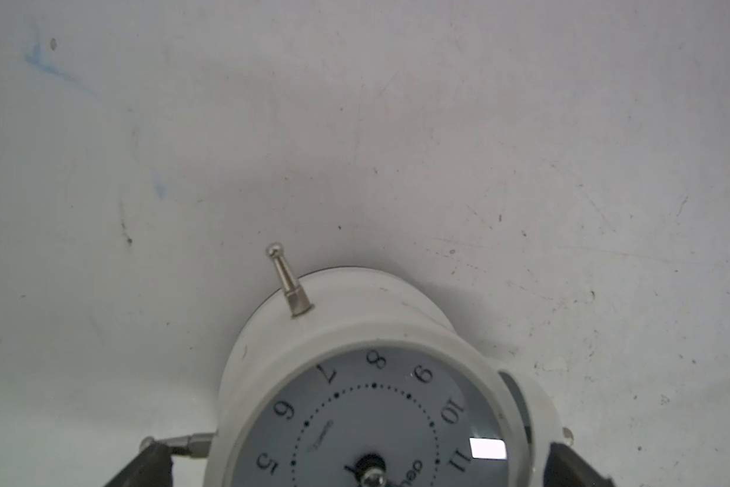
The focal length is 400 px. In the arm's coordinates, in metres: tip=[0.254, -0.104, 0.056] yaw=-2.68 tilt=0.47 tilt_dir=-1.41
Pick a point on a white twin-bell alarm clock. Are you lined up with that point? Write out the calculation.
White twin-bell alarm clock: at (365, 433)
Where the gripper would land: (348, 461)
Offset right in the image ≈ 0.004 m
Offset up in the image ≈ 0.006 m
Image right, in the arm's axes = (cos(yaw), sin(yaw)) = (cos(-2.68), sin(-2.68)) = (-0.895, -0.445)
Image up, in the arm's axes = (-sin(yaw), cos(yaw)) = (0.445, -0.895)
Move = offset right × image right + offset up × image up = 0.004 × (-0.895, -0.445) + 0.006 × (0.445, -0.895) = (-0.001, -0.007) m
Goal = tip + move = (0.254, -0.104) + (-0.001, -0.007) = (0.253, -0.111) m
Length of the move = √((-0.001)² + (-0.007)²) = 0.007 m
Lined up (within 0.02 m)? 0.007 < 0.02, so yes
